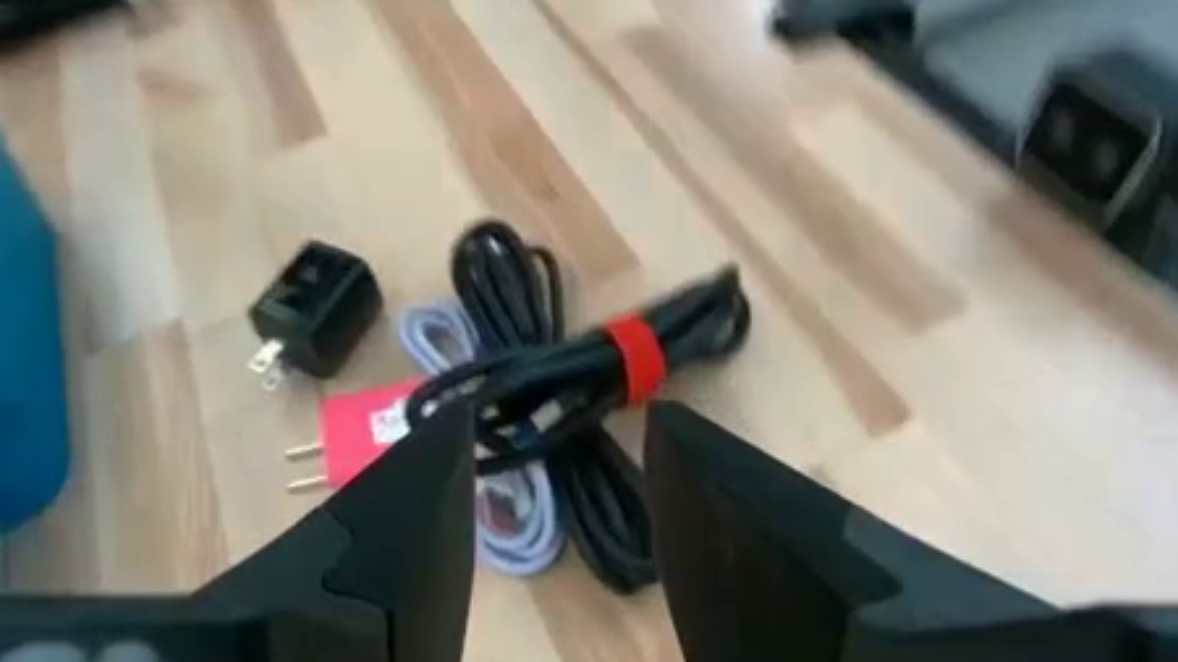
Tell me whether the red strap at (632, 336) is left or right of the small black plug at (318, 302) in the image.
right
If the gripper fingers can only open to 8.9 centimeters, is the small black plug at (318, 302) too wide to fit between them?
nope
